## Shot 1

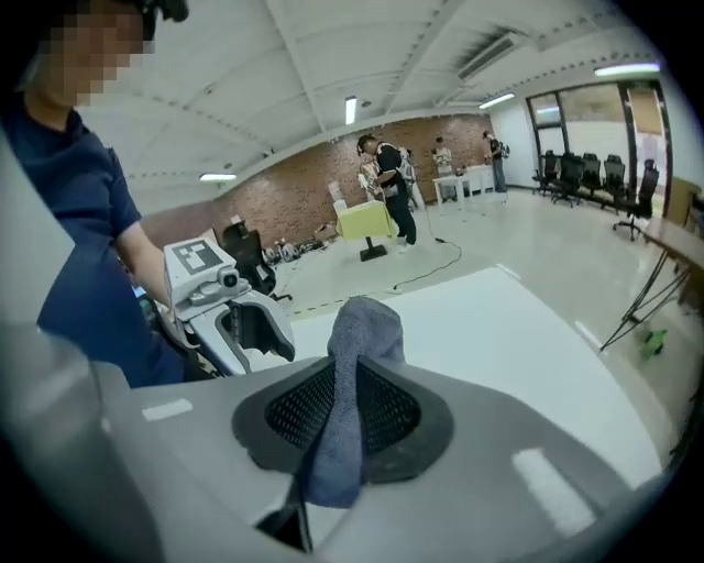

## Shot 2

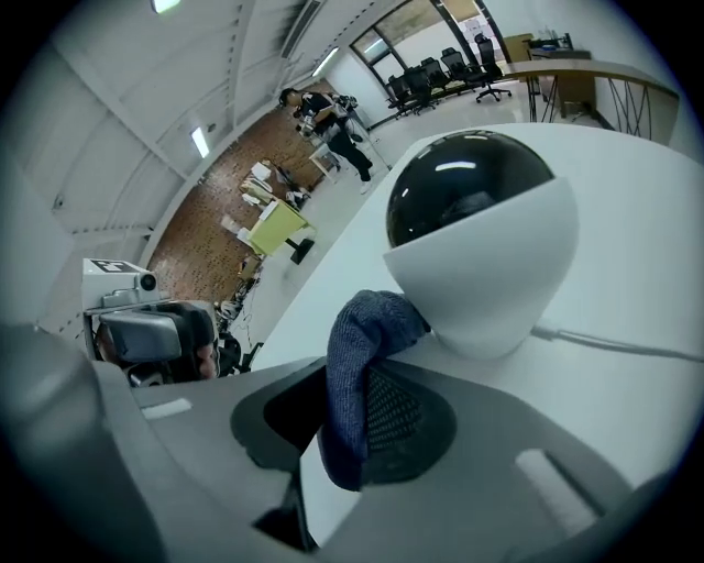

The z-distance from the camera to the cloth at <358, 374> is 3.2 inches.
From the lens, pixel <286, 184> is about 149.5 inches away.
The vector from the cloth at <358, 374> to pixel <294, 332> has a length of 7.0 inches.
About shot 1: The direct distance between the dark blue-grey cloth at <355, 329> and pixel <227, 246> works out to 76.0 inches.
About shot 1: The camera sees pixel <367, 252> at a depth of 99.6 inches.
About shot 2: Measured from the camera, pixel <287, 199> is 154.2 inches away.
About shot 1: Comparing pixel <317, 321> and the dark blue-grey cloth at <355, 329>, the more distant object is pixel <317, 321>.
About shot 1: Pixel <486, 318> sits 9.2 inches from the camera.
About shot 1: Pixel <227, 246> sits 59.7 inches from the camera.
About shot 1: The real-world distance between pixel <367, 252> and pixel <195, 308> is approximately 96.8 inches.
